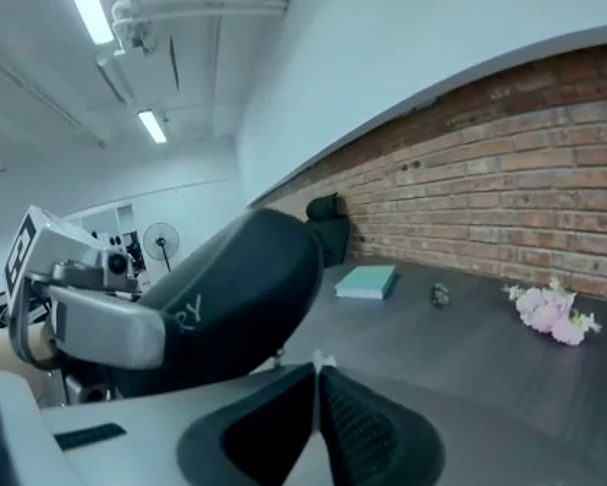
1. What depth would a depth sensor at the camera report for the point at (224, 291)? I need it in cm.
Close to 10.9 cm.
2. Depth-wise, pixel (197, 158) or pixel (321, 146): which comes first?
Pixel (321, 146).
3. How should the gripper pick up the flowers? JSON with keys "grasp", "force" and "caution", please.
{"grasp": "close on the stems or the firm base of the bunch", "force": "light", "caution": "don't squeeze or drag the petals"}
4. How long would a straight line from the point at (224, 291) to pixel (363, 122) be? I need it in cm.
Estimated: 102.0 cm.
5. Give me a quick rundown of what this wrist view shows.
A dark tabletop runs along a brick wall, with a teal book-like block, a small dark item and a bunch of pink and white flowers on it. A black and grey robot arm fills much of the left side, and the gripper's dark fingertips are at the bottom. Behind it is a white room with ceiling lights and a standing fan.
6. Need depth of pixel (379, 103) from the camera. I need it in cm.
I'd estimate 78.1 cm.
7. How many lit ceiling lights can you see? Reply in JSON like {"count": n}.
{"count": 2}
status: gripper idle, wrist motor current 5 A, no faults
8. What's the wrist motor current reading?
5 A
